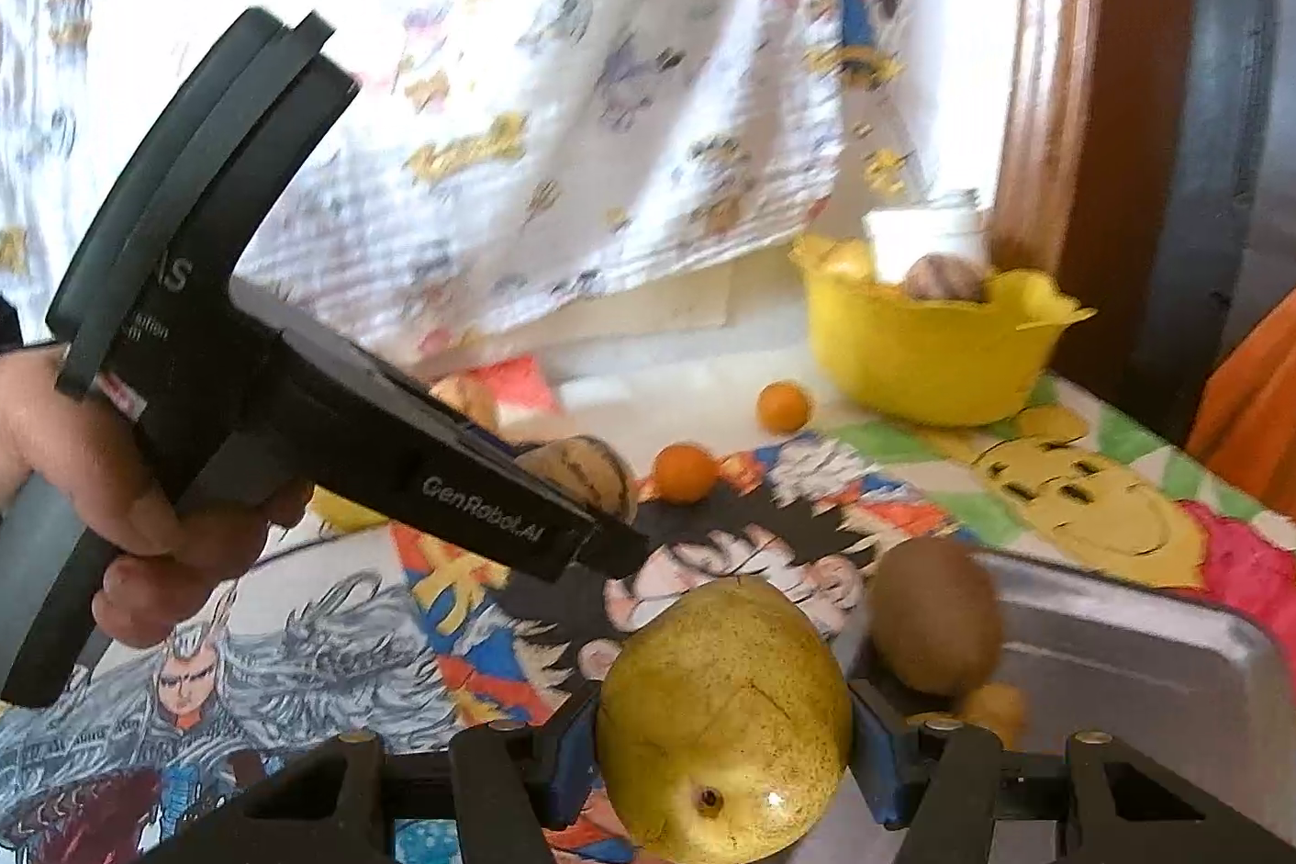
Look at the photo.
After turning the picture upside down, would the small orange at (x=685, y=471) end up nearer the bottom edge than the yellow pear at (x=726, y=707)?
yes

Which side of centre, left or right, is the only one the part of the metal tray at (x=1179, y=678) is absent from?
left

If this image were a map with north pointing down, which of the small orange at (x=685, y=471) or the yellow pear would lie further north?
the yellow pear

